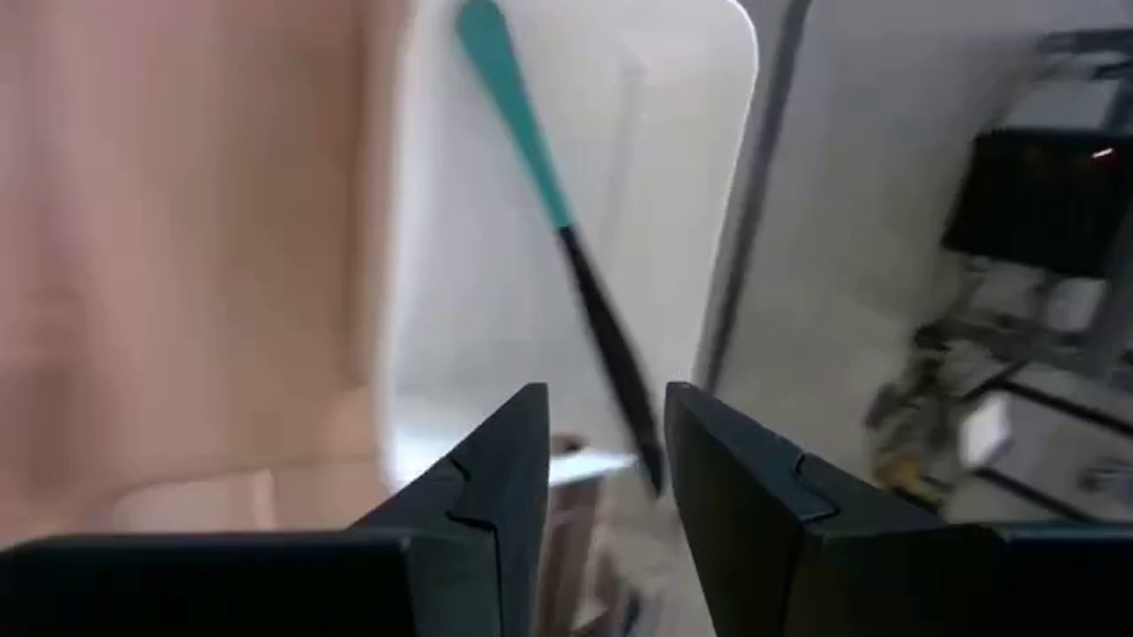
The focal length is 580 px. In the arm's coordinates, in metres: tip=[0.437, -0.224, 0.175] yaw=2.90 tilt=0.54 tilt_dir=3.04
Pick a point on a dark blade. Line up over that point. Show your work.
Dark blade: at (606, 326)
Spot straight below the gripper: (383, 256)
Error right in the image ≈ 0.080 m
Error up in the image ≈ -0.030 m
Image right, in the arm's axes = (cos(yaw), sin(yaw)) = (cos(2.90), sin(2.90)) = (-0.971, 0.239)
Image up, in the arm's axes = (-sin(yaw), cos(yaw)) = (-0.239, -0.971)
Move = error right · image right + error up · image up = 0.080 · (-0.971, 0.239) + (-0.030) · (-0.239, -0.971) = (-0.071, 0.048) m
Goal = tip + move = (0.437, -0.224) + (-0.071, 0.048) = (0.366, -0.176) m
Length of the move = √((-0.071)² + 0.048²) = 0.086 m
Lined up before the move (within 0.02 m)? 0.086 ≥ 0.02, so no
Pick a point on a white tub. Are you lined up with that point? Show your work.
White tub: at (689, 144)
Spot straight below the gripper: (383, 256)
Error right in the image ≈ 0.122 m
Error up in the image ≈ 0.048 m
Image right, in the arm's axes = (cos(yaw), sin(yaw)) = (cos(2.90), sin(2.90)) = (-0.971, 0.239)
Image up, in the arm's axes = (-sin(yaw), cos(yaw)) = (-0.239, -0.971)
Move = error right · image right + error up · image up = 0.122 · (-0.971, 0.239) + 0.048 · (-0.239, -0.971) = (-0.130, -0.017) m
Goal = tip + move = (0.437, -0.224) + (-0.130, -0.017) = (0.307, -0.241) m
Length of the move = √((-0.130)² + (-0.017)²) = 0.131 m
Lined up (within 0.02 m)? 0.131 ≥ 0.02, so no
